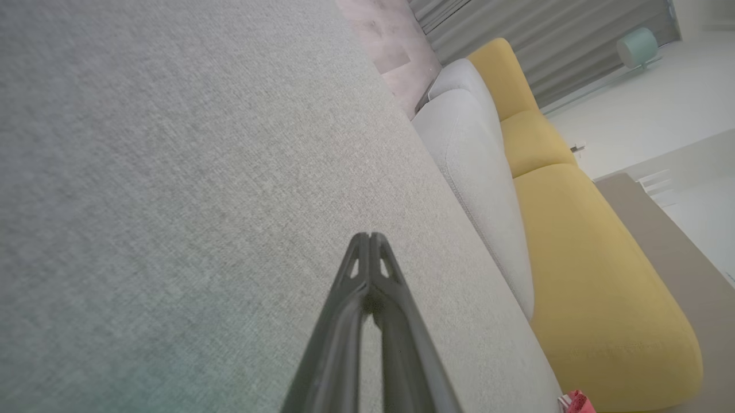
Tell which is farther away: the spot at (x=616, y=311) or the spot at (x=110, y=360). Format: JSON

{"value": "spot at (x=616, y=311)"}

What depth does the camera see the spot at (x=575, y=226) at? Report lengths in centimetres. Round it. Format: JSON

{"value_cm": 102}

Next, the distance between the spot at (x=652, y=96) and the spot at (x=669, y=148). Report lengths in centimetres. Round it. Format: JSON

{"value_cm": 89}

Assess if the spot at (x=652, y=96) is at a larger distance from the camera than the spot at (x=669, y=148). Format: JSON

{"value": true}

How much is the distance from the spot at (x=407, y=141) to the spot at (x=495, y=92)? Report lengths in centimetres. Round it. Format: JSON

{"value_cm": 264}

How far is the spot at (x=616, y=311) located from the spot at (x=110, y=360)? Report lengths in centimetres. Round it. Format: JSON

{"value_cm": 98}

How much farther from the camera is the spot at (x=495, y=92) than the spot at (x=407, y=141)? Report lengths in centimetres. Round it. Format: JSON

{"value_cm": 216}

